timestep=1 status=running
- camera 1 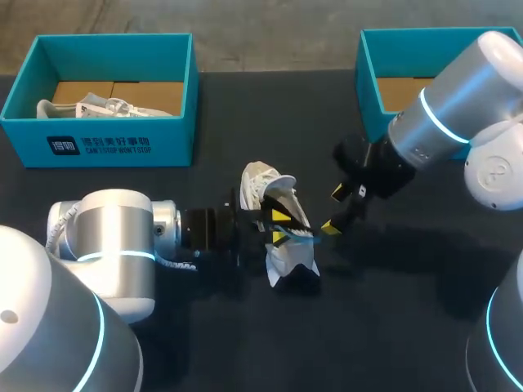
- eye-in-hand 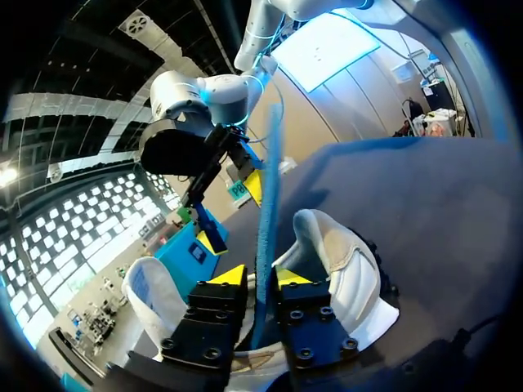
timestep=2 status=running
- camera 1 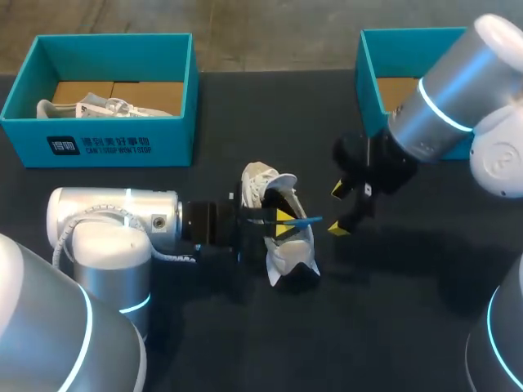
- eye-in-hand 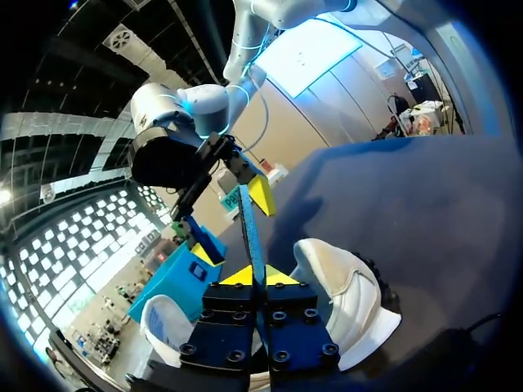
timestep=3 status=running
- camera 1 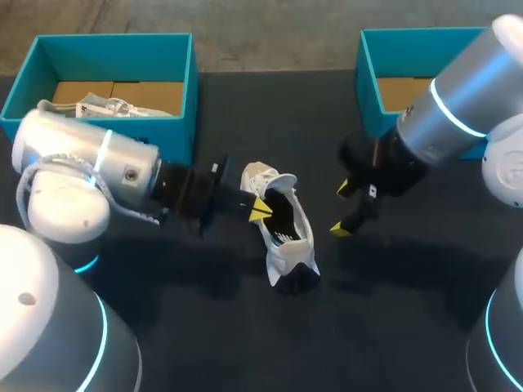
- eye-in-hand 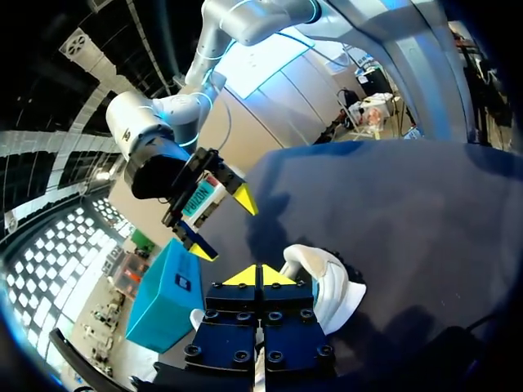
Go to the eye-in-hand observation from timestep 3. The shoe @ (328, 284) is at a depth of 0.15 metres.
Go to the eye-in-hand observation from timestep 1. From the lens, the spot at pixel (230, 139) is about 0.17 metres away.
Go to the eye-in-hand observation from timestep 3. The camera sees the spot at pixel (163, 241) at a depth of 2.34 metres.
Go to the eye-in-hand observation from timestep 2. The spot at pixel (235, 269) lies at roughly 0.45 metres from the camera.
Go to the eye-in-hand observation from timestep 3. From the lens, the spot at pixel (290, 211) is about 0.44 metres away.
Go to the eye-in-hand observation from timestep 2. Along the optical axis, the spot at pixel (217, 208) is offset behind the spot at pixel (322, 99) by 0.61 metres.
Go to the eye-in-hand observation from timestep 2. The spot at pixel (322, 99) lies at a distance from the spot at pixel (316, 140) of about 0.57 metres.
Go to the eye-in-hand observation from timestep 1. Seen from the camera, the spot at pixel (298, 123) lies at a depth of 1.88 metres.
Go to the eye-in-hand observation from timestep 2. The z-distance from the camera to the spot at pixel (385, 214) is 0.21 metres.
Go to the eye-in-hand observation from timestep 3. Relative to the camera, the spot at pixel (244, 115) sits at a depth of 1.96 metres.
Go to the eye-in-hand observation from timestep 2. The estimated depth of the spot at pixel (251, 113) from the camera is 1.90 metres.
